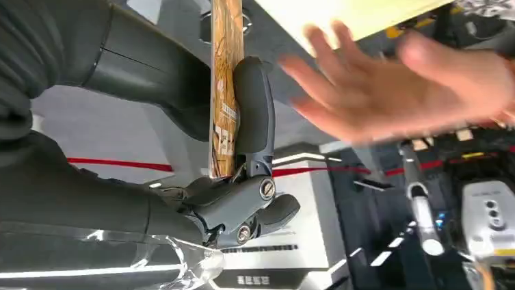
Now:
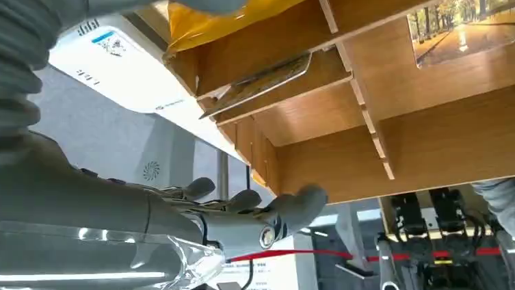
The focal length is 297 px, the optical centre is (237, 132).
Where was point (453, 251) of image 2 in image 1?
[485, 142]
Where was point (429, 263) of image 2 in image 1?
[457, 159]
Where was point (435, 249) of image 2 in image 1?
[463, 146]
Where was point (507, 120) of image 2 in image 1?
out of view
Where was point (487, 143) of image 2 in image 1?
out of view
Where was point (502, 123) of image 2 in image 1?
out of view
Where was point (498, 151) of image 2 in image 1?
out of view
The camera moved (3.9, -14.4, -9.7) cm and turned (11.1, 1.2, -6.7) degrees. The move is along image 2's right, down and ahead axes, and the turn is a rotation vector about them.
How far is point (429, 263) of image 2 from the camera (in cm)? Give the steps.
Match in image 1: (457, 159)
Lens distortion: small
Corrected for the turn = (457, 159) rotated by (-11.1, -1.2, 6.7) degrees = (449, 244)
Shift in x = 449 − 429 = 20 px
Pixels from centre = 449 − 237 = 212 px
Depth = (focal length × move right − pixels from centre × move ahead) / shift = (297 × 3.9 − 212 × (-9.7)) / 20 = (1158.3 − (-2056.4)) / 20 = 3214.7 / 20 = 160.7 cm
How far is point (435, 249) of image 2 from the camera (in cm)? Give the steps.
Match in image 1: (463, 146)
Lens distortion: small
Corrected for the turn = (463, 146) rotated by (-11.1, -1.2, 6.7) degrees = (455, 231)
Shift in x = 455 − 435 = 20 px
Pixels from centre = 455 − 237 = 218 px
Depth = (focal length × move right − pixels from centre × move ahead) / shift = (297 × 3.9 − 218 × (-9.7)) / 20 = (1158.3 − (-2114.6)) / 20 = 3272.9 / 20 = 163.6 cm
